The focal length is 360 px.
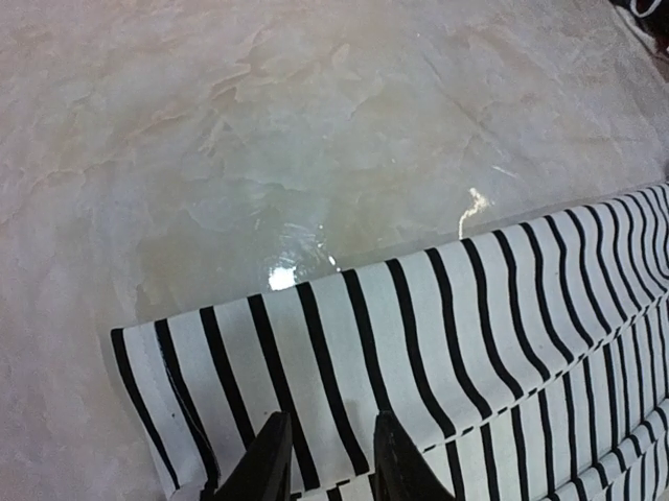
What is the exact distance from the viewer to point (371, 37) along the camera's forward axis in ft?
0.589

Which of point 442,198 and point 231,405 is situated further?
point 442,198

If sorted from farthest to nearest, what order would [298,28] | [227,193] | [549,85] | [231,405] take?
[549,85] → [298,28] → [227,193] → [231,405]

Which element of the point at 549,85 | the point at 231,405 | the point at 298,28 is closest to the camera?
the point at 231,405

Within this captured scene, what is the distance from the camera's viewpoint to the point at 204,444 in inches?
4.63

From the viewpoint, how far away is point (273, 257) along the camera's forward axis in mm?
144

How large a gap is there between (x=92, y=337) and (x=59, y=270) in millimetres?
35

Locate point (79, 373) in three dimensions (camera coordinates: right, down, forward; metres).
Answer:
(-0.108, 0.055, 0.119)

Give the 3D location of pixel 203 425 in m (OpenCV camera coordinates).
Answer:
(-0.050, 0.070, 0.119)

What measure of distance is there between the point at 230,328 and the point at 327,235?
0.055m

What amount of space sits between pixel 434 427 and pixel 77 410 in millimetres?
155

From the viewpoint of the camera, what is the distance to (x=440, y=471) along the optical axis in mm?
132

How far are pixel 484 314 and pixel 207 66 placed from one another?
0.597ft

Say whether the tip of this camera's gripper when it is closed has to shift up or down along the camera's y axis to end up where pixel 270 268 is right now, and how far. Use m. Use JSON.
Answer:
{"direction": "up", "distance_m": 0.043}

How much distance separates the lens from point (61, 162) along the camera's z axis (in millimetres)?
137

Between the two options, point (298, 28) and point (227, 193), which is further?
point (298, 28)

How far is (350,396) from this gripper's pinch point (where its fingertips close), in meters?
0.041

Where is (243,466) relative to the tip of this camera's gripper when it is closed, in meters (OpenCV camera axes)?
(-0.019, -0.005, -0.028)

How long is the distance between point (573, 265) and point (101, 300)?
23.1 cm

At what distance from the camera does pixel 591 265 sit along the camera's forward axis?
0.543 feet

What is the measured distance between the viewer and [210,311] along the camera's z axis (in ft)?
0.428

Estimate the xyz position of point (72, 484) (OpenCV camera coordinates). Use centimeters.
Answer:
(-11.8, 10.9, 10.6)

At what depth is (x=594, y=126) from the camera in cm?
19.7

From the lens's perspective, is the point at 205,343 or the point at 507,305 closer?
the point at 205,343

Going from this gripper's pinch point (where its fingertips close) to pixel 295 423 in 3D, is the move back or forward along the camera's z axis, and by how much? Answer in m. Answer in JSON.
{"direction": "forward", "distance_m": 0.033}

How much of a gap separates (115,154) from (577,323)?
24.7cm

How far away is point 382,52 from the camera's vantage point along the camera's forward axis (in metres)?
0.177
